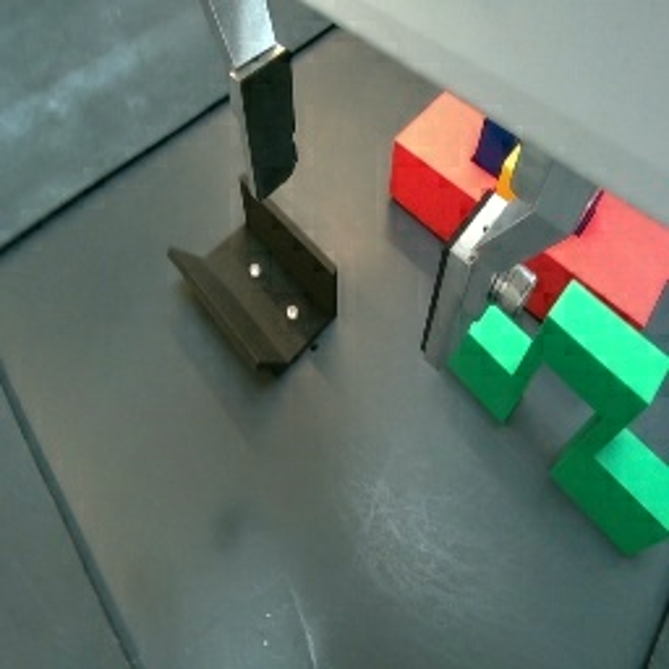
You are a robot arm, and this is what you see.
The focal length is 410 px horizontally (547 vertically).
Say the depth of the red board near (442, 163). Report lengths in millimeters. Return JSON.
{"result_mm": 363}
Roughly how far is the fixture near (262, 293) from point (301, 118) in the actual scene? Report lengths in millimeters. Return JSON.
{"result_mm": 201}
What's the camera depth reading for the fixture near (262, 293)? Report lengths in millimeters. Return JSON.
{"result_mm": 364}
